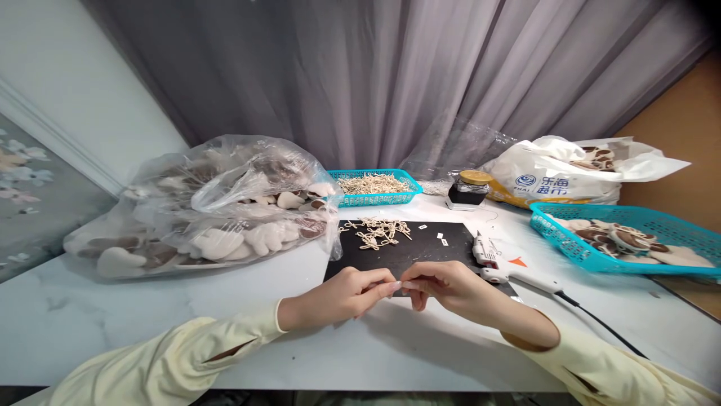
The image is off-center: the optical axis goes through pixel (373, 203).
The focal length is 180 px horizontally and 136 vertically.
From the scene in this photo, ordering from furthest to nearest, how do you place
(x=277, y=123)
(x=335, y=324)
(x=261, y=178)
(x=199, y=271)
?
(x=277, y=123) → (x=261, y=178) → (x=199, y=271) → (x=335, y=324)

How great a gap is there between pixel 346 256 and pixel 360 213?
0.152 meters

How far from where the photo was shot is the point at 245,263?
0.964 feet

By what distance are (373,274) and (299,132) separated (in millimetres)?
585

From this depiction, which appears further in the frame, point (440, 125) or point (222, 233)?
point (440, 125)

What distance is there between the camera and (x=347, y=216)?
17.28 inches

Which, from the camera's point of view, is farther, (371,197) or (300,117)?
(300,117)

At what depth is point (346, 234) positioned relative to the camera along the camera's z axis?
378 mm

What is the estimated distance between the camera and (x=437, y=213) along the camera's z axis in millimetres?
466

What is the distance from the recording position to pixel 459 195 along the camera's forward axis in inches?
18.24

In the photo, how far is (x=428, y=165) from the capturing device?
1.993ft

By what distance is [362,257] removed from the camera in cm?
33.0

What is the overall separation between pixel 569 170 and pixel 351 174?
0.529 metres

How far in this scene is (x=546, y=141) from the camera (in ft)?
1.221

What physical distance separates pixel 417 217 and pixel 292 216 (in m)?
0.283

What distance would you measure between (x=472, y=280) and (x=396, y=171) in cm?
49.7

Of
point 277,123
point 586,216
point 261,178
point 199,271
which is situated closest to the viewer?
point 199,271

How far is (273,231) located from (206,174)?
314 millimetres

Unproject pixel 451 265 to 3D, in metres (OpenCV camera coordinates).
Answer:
(0.084, 0.089, 0.194)

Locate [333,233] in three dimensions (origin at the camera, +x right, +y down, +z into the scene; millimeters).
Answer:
(-79, 78, 352)

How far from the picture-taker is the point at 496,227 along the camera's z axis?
16.84 inches

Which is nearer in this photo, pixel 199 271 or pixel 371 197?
pixel 199 271

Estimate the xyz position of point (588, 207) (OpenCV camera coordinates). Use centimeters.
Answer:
(51.6, 1.1, 43.0)
